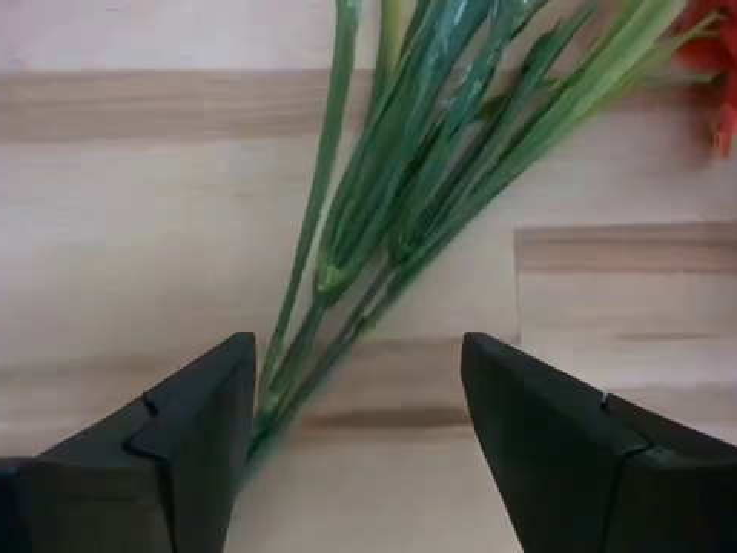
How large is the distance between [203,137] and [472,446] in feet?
0.34

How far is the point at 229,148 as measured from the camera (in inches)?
4.91

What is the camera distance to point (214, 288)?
0.401 feet

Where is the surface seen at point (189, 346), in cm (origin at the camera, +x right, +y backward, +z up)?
(-4.5, -12.1, -1.7)

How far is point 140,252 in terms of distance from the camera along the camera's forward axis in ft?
0.40

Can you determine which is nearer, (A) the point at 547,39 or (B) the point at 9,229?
(B) the point at 9,229

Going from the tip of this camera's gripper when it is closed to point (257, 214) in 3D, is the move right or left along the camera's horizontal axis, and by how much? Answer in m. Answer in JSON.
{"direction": "left", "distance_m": 0.029}

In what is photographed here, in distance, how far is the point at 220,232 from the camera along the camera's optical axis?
123 mm

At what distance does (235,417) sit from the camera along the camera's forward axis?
0.282ft

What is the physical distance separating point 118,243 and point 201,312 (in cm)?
2.7

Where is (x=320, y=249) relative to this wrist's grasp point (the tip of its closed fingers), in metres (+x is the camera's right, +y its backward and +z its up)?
(-0.013, -0.016, 0.025)

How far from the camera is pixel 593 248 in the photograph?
135 mm

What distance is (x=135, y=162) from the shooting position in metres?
0.12

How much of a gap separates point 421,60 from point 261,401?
0.313 ft

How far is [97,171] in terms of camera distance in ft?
0.39

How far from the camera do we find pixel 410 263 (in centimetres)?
12.9

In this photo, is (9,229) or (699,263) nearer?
(9,229)

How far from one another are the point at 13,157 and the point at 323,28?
87mm

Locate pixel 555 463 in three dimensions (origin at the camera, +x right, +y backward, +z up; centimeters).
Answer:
(2.7, -7.3, -2.7)

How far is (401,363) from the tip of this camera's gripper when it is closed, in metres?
0.02

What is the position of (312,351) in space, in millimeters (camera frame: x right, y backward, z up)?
(-14, -125, -19)

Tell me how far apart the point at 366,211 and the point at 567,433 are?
0.238 ft

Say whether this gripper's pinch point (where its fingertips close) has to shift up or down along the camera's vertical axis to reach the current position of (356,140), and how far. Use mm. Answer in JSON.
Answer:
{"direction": "up", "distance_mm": 53}
